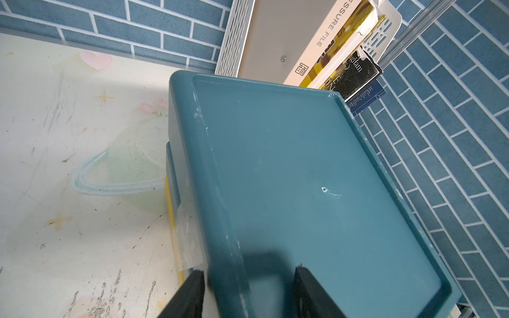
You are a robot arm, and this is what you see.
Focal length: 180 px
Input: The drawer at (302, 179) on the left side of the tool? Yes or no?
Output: No
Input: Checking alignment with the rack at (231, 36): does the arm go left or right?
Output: left
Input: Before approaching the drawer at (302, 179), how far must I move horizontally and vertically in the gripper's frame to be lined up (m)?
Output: right 0.038 and up 0.025
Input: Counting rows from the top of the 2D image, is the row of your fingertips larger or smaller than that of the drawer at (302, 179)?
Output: Larger
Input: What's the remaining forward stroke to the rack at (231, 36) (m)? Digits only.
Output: 0.397
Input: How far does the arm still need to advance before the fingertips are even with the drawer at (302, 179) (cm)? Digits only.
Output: 4.7
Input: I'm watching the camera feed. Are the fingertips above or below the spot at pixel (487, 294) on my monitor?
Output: Above
